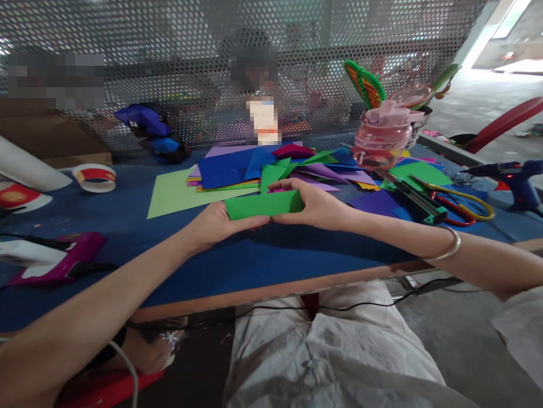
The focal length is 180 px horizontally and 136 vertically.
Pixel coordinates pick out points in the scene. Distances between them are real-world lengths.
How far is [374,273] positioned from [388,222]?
0.100 metres

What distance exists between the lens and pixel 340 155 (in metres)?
0.429

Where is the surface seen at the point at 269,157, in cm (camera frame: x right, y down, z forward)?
(-0.2, -16.7, 48.9)

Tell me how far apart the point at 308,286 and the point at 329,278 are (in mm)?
30

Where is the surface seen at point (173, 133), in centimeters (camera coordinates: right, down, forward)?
(-26.9, -26.1, 53.9)

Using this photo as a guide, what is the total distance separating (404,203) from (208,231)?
1.106 ft

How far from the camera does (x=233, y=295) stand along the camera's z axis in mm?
236

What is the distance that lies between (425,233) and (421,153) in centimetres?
41.1

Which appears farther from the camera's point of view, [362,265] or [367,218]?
[362,265]

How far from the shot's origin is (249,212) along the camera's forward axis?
26.2 cm

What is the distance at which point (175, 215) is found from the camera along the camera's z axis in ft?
1.269

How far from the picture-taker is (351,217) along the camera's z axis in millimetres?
206

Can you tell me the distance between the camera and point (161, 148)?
523 mm

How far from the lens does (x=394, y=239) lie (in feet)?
0.645

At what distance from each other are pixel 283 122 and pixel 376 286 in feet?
2.480

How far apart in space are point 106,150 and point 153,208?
36.0cm

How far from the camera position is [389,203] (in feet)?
1.020

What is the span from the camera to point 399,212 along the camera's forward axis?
291 mm

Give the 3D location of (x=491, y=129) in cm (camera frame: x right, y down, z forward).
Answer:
(112.5, -50.8, 76.1)

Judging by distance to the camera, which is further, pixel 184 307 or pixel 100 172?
pixel 100 172

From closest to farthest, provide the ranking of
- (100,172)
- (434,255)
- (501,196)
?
(434,255)
(501,196)
(100,172)

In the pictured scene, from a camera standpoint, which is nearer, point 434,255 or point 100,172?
point 434,255

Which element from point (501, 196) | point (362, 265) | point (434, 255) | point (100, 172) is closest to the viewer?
point (434, 255)
